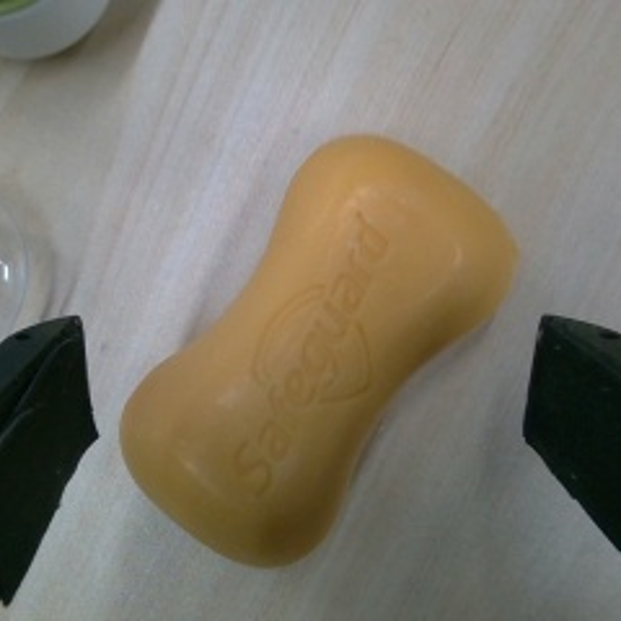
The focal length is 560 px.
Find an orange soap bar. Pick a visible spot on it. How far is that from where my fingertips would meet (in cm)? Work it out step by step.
Where the fingertips would meet: pixel (301, 348), depth ~ 11.4 cm
Orange soap bar: pixel (381, 278), depth ~ 10.9 cm
Forward = object depth - fingertip depth = 10.9 - 11.4 = -0.5 cm
Right of the fingertips ~ 1.5 cm
Down from the fingertips ~ -1.4 cm
Straight-line distance = sqrt(forward**2 + right**2 + down**2) = sqrt((-0.5)**2 + 1.5**2 + (-1.4)**2) = 2.1 cm
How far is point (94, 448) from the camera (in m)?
0.142
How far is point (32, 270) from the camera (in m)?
0.144
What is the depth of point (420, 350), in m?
0.112
